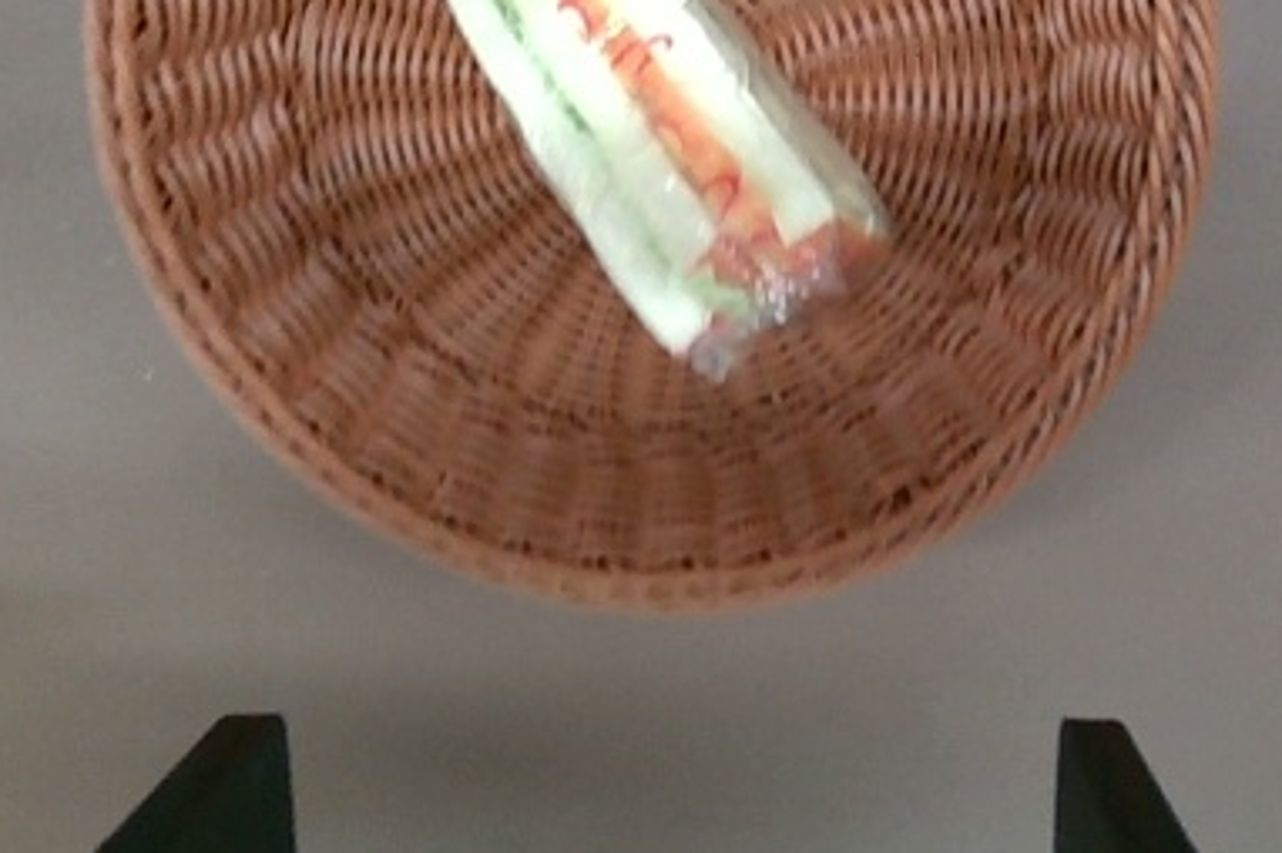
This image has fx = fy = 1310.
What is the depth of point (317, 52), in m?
0.375
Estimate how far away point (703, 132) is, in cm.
28.2
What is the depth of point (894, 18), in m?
0.366
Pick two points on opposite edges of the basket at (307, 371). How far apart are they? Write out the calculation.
Physical size ≈ 28.7 cm
Edges: (88, 52), (1213, 52)
Size in the image = 1213 − 88 = 1125 px
